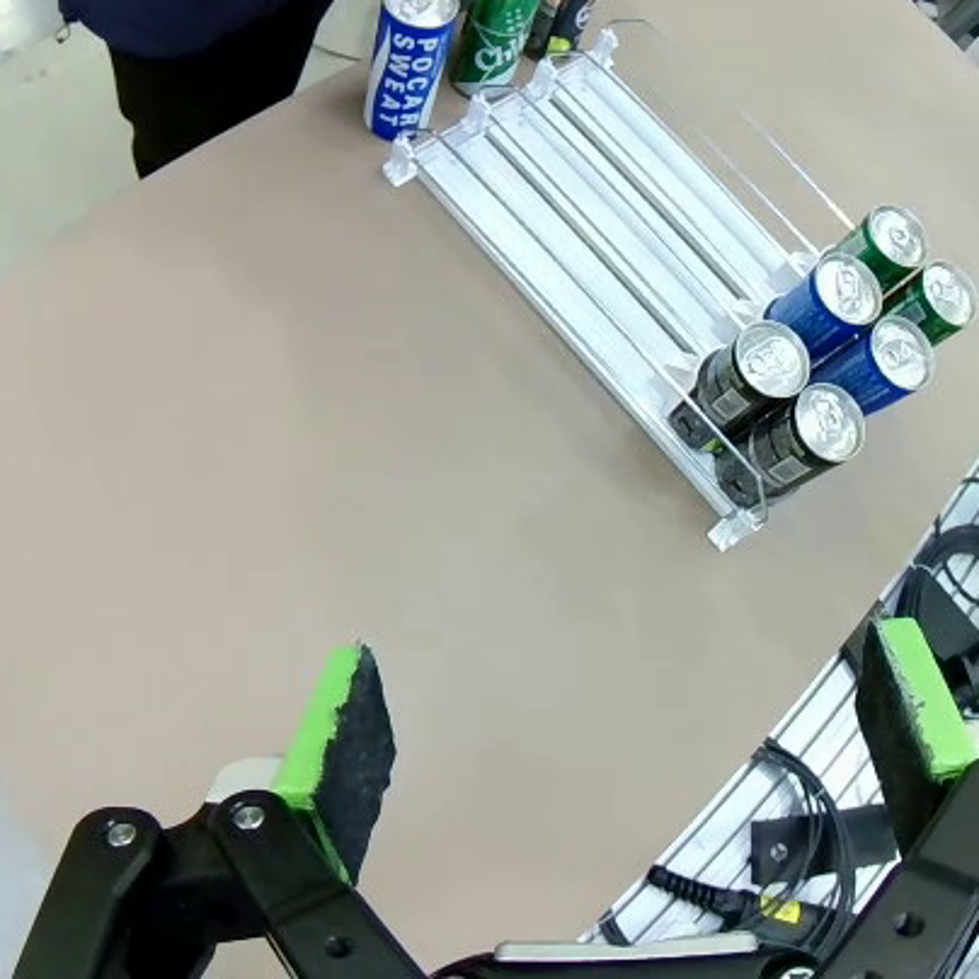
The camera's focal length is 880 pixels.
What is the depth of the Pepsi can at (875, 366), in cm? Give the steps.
Actual size ≈ 4.8 cm
Edges: (855, 340), (900, 398)
Size in pixels = √((900 − 855)² + (398 − 340)²) = 73 px
Distance = focal length × actual size / size in pixels = 880 × 4.8 / 73 = 57.9 cm
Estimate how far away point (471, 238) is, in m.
0.646
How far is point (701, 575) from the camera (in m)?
0.606
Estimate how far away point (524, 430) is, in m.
0.606
